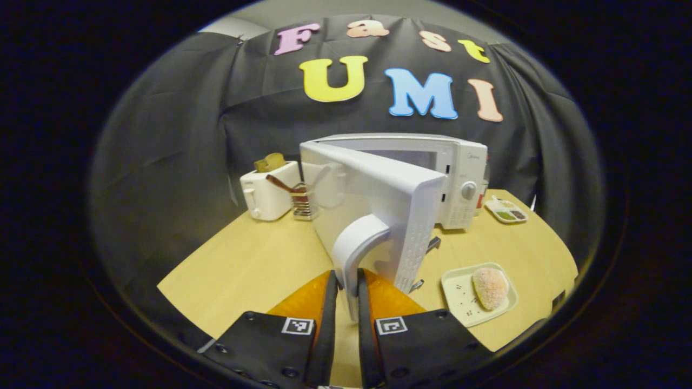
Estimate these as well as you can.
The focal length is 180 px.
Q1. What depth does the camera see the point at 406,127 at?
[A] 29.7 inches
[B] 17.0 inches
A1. [A]

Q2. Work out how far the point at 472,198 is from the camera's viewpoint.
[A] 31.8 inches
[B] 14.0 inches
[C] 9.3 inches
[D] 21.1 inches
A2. [B]

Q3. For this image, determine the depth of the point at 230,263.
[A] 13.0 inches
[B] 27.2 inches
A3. [A]

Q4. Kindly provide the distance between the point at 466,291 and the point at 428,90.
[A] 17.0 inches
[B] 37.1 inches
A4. [B]

